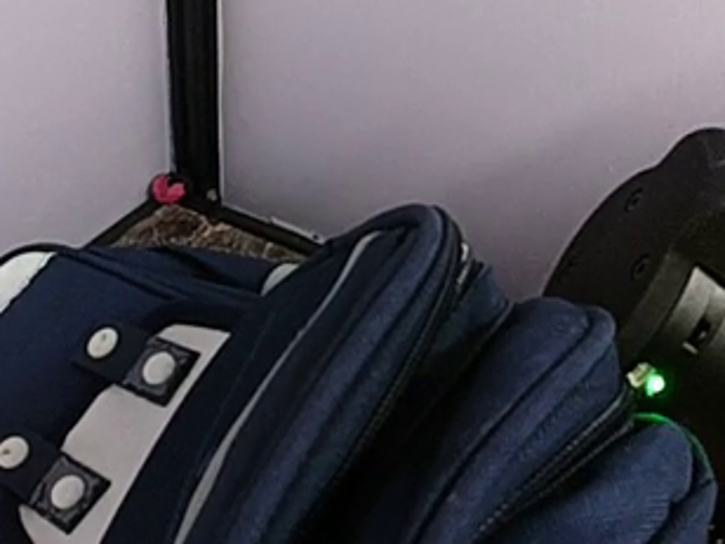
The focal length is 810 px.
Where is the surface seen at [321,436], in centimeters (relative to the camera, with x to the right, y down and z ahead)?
(-0.6, 2.4, 11.4)

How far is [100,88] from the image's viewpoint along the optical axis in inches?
22.75

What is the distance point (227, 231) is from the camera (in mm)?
624

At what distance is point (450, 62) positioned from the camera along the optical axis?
1.802 feet

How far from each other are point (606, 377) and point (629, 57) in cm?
41.9

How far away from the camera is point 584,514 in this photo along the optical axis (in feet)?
0.34

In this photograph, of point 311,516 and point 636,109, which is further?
point 636,109

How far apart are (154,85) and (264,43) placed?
0.319ft

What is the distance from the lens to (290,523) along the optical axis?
0.359 feet

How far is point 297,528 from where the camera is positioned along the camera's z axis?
0.11 metres

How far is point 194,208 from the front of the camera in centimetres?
68.5

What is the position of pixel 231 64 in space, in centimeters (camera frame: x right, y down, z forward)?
(-10.6, -17.2, 64.8)

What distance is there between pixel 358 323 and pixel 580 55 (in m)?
0.43

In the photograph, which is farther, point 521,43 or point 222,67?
point 222,67

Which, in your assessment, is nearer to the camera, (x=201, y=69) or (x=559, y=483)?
(x=559, y=483)

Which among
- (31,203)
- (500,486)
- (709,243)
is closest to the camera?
(500,486)

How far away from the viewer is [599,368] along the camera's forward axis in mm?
114

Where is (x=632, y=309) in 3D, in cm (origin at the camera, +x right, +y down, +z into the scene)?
(5.4, 0.7, 15.6)

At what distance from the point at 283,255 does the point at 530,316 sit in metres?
0.50

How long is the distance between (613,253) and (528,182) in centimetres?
39.5

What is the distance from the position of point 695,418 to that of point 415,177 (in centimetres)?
46.6

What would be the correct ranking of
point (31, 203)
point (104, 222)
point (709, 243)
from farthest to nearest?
point (104, 222), point (31, 203), point (709, 243)

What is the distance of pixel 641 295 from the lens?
155 millimetres
